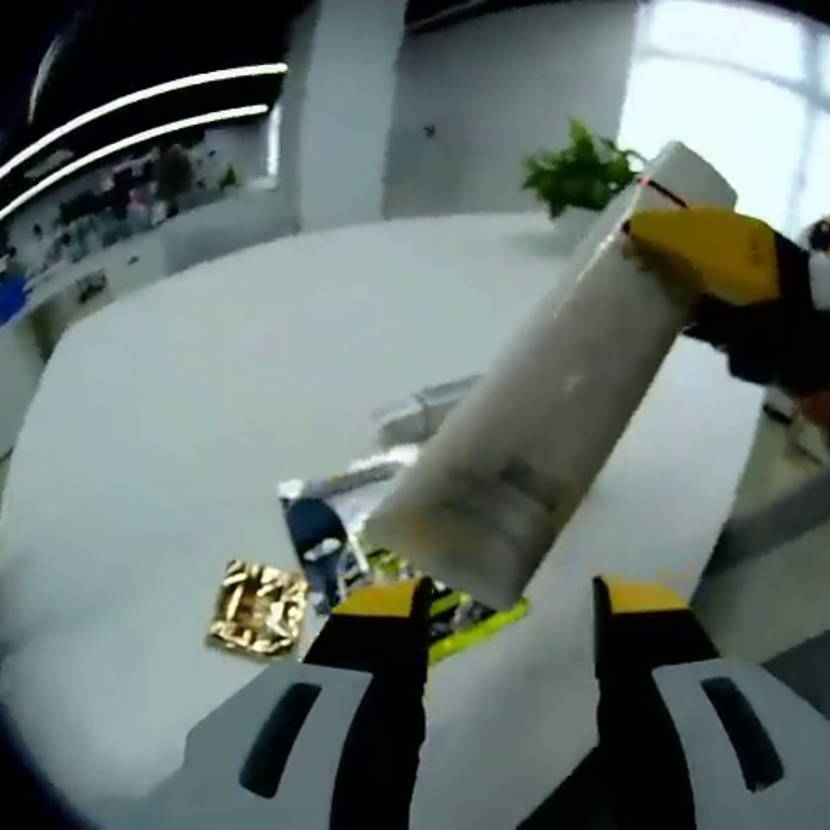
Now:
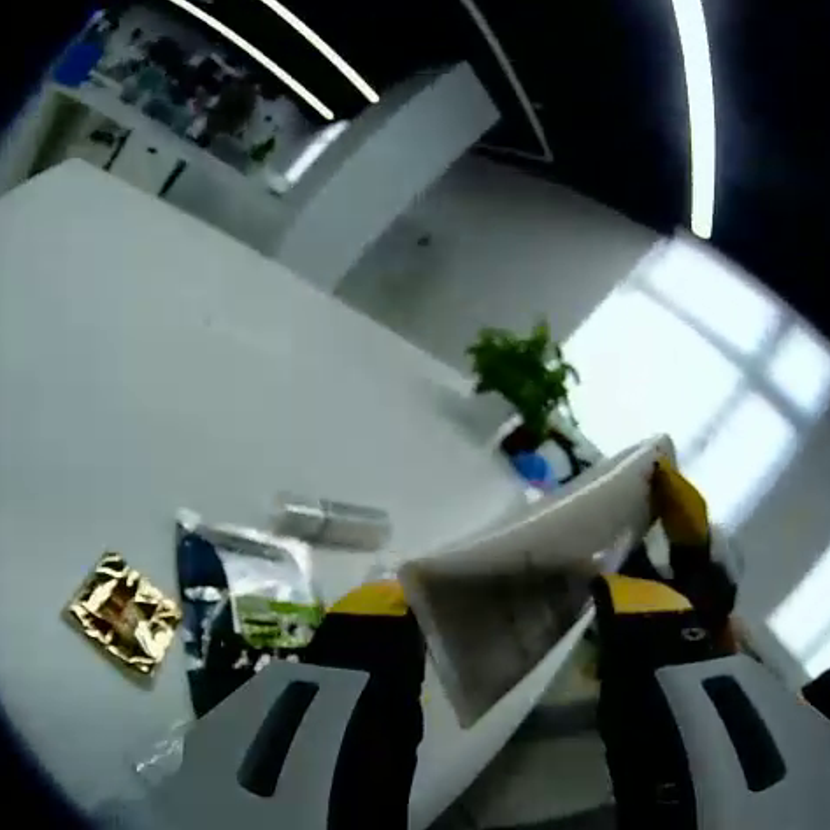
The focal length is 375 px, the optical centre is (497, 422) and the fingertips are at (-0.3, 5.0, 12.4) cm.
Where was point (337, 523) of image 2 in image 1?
[437, 408]
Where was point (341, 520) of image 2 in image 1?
[440, 403]
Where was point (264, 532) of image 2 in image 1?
[369, 456]
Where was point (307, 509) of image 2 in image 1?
[401, 412]
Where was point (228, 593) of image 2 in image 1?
[347, 536]
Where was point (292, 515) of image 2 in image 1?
[388, 426]
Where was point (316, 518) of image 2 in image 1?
[413, 415]
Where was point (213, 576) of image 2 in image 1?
[328, 527]
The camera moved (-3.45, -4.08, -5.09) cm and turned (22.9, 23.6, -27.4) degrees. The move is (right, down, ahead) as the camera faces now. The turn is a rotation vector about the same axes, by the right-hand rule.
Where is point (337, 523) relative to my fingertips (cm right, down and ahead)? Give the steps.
Same point in image 1: (437, 408)
Lens distortion: too large to triangulate
Estimated depth: about 29.6 cm
Right of the camera: about -13.9 cm
Down from the camera: about 8.8 cm
Offset = (right, down, depth) - fingertips = (-13.9, 8.8, 29.6) - (-0.3, 5.0, 12.4) = (-13.6, 3.8, 17.2) cm
Between the fingers? no
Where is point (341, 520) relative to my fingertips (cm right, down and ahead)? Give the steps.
Same point in image 1: (440, 403)
Lens distortion: too large to triangulate
Estimated depth: about 29.9 cm
Right of the camera: about -13.7 cm
Down from the camera: about 8.5 cm
Offset = (right, down, depth) - fingertips = (-13.7, 8.5, 29.9) - (-0.3, 5.0, 12.4) = (-13.4, 3.5, 17.5) cm
Between the fingers? no
